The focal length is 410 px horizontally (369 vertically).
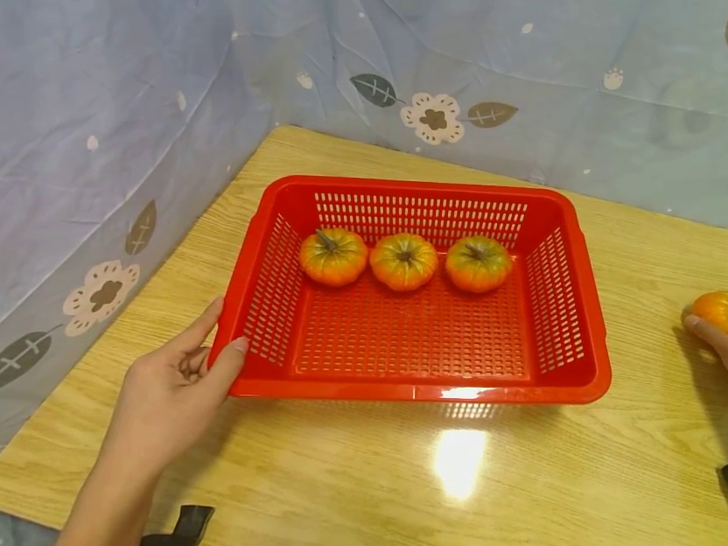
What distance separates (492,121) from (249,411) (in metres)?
0.487

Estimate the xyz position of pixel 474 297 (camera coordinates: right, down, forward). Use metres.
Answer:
(0.134, 0.033, 0.485)

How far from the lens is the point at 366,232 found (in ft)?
1.656

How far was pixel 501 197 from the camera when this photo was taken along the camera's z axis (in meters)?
0.452

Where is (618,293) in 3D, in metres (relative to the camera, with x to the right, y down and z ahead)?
(0.325, 0.030, 0.476)

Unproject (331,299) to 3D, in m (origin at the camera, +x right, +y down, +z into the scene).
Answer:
(-0.038, 0.035, 0.507)

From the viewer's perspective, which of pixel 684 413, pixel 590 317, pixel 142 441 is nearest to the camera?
pixel 142 441

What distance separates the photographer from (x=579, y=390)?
320 millimetres

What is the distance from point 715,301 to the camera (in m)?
0.414

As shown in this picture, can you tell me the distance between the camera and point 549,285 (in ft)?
1.410

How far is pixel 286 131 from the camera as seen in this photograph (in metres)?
0.668

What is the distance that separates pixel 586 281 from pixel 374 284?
24.4 centimetres

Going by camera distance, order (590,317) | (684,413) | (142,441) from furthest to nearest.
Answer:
(684,413) > (590,317) > (142,441)

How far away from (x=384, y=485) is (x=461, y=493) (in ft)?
0.244

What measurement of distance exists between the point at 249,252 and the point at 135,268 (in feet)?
0.507

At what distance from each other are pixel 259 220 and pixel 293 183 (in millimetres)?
61

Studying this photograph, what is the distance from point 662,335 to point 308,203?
1.515 feet

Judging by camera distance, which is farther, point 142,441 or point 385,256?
point 385,256

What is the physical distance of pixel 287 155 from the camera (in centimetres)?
64.1

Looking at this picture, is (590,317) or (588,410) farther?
(588,410)

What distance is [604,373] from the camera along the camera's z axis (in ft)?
1.079

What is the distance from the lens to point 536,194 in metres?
0.437

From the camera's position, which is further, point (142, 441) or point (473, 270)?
point (473, 270)
